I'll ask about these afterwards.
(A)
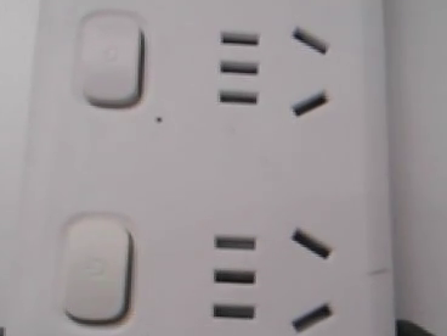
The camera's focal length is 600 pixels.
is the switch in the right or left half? left
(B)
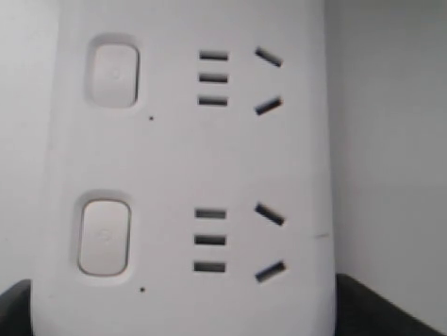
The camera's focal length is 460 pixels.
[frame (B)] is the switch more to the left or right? left
